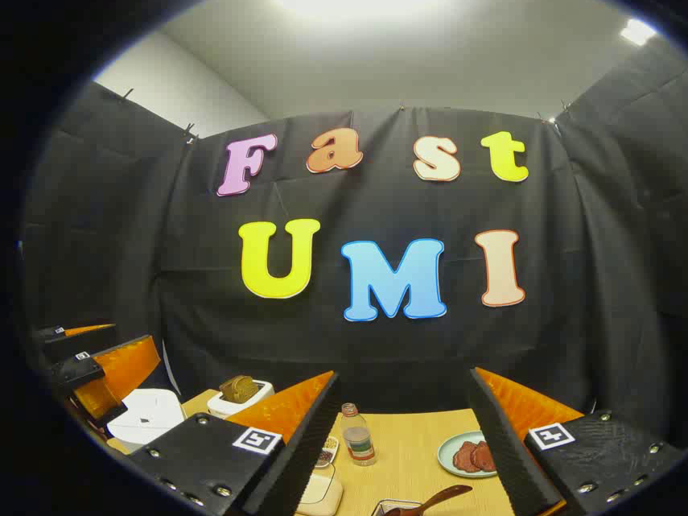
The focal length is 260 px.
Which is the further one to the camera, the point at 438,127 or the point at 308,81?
the point at 308,81

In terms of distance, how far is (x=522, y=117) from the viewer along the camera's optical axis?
0.915m

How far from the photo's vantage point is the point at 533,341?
26.98 inches

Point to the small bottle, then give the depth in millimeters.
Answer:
[359, 442], 403 millimeters

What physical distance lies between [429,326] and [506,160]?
2.740 feet

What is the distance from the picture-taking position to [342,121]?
1.012 metres

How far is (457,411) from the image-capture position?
59.3 centimetres

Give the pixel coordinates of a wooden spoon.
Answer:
(419, 509)

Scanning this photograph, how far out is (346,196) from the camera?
92.6 cm

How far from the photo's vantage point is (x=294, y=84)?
74.29 inches

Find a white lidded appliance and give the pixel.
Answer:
(146, 414)

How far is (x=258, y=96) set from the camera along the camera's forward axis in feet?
6.640

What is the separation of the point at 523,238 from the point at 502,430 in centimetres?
93.9

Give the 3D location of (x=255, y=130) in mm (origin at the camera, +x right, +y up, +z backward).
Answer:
(-461, 683, -1057)

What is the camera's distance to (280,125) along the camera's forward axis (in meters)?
1.047

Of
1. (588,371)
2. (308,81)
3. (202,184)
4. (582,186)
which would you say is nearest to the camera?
(588,371)

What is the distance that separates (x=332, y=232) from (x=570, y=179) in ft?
3.401

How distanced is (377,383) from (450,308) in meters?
0.381

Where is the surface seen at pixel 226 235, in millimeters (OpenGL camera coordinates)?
(-479, 103, -969)

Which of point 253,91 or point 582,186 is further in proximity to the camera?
point 253,91
